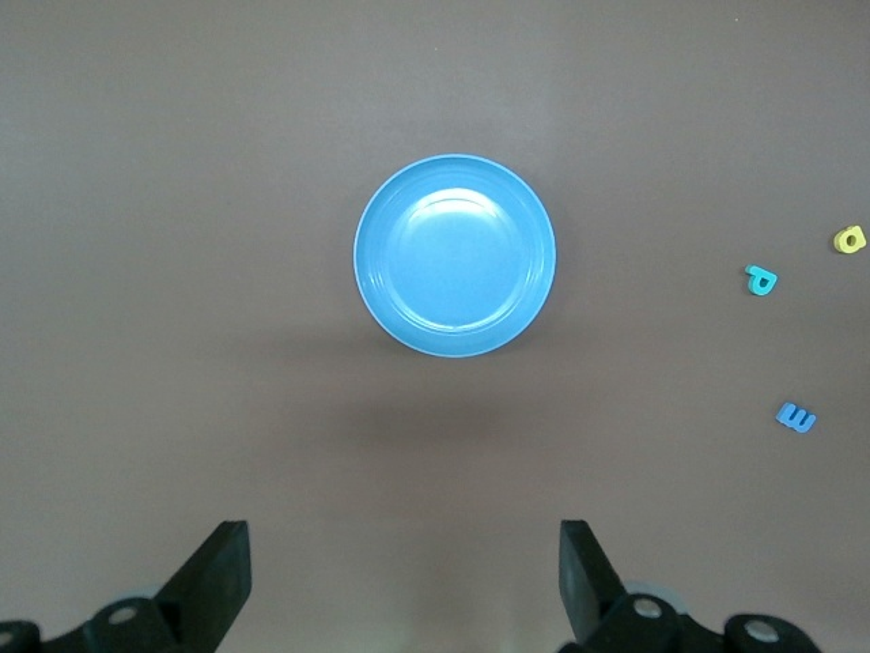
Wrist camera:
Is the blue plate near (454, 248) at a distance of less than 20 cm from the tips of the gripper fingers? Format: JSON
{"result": false}
